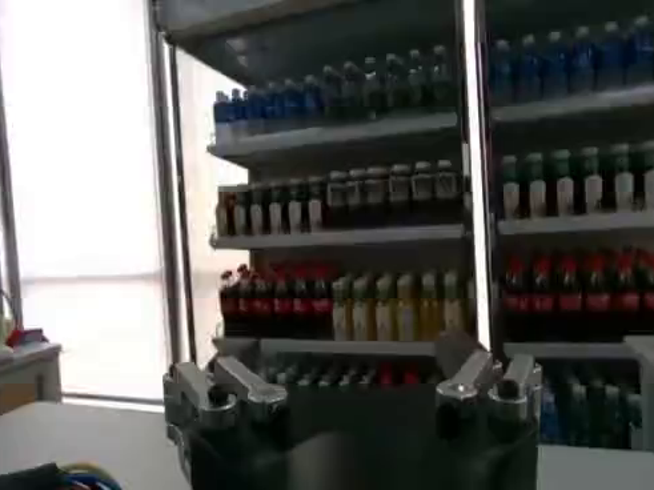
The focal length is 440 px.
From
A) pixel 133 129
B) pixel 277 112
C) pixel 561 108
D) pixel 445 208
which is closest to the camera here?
pixel 561 108

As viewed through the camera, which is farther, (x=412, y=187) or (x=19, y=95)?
(x=19, y=95)

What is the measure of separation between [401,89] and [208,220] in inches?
51.26

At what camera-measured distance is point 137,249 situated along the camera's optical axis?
251.5 cm

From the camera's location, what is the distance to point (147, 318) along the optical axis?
8.269 ft

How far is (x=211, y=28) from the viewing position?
1.441m

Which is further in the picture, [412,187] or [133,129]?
[133,129]

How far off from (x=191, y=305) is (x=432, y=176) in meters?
0.917

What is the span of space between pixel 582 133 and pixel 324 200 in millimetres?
856

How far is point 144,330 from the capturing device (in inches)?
99.68

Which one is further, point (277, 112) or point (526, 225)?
point (277, 112)

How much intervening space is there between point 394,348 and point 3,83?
294.5cm

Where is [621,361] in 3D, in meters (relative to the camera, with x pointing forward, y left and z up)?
(1.324, -0.912, -0.360)

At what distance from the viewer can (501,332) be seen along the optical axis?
123.3cm

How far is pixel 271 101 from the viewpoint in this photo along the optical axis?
5.185 feet

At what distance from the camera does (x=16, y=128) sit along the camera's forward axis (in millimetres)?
2765

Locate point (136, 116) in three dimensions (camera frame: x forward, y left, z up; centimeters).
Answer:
(246.4, 105.1, 70.8)

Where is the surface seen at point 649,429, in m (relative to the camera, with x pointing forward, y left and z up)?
(0.998, -0.758, -0.433)

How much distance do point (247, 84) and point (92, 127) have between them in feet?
3.915

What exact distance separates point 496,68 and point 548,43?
0.173 meters

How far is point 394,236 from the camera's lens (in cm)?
139.4

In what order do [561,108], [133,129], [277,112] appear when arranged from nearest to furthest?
1. [561,108]
2. [277,112]
3. [133,129]

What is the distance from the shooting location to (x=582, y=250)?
139.5cm
